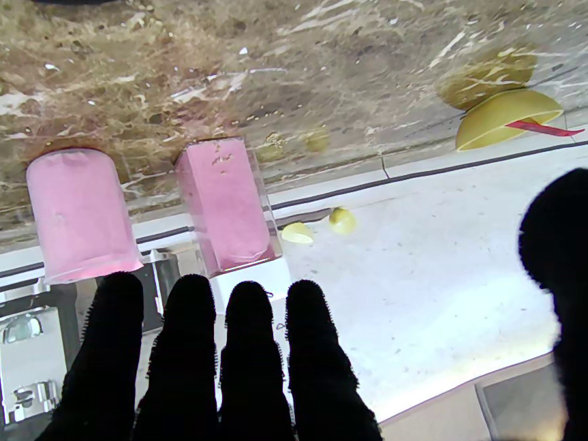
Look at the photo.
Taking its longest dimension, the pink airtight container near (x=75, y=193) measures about 83 mm.
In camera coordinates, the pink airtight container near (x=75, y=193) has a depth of 235 mm.
